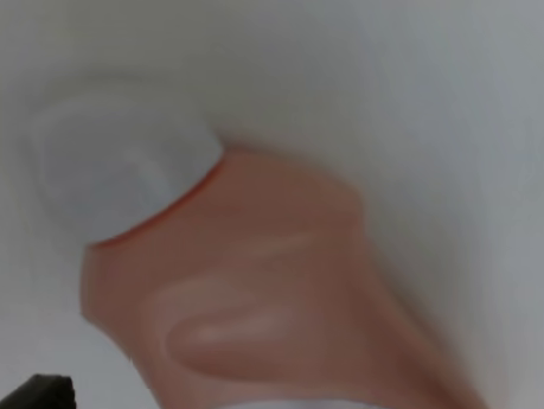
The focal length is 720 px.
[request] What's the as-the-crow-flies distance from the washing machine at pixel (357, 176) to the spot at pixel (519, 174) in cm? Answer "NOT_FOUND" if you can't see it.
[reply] NOT_FOUND
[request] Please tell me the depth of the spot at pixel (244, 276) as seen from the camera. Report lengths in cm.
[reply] 12 cm
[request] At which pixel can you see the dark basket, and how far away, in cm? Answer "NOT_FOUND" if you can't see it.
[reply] NOT_FOUND
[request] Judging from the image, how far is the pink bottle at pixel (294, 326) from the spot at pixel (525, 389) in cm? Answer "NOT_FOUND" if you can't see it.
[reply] 6 cm
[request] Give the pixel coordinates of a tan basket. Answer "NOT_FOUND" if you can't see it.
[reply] NOT_FOUND
